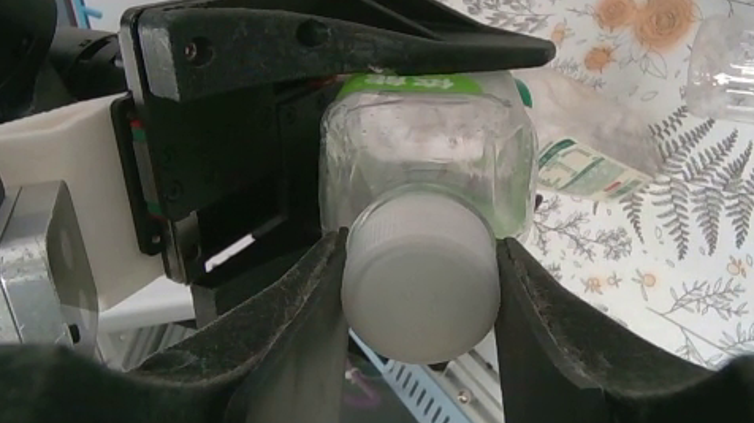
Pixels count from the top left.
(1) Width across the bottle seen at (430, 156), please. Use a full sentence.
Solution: The span of the bottle seen at (430, 156) from edge to edge is 5.9 cm.
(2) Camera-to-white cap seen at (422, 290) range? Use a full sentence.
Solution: The camera sees the white cap seen at (422, 290) at a depth of 12.5 cm.
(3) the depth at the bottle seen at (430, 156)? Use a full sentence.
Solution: From where the picture was taken, the bottle seen at (430, 156) is about 16.0 cm away.
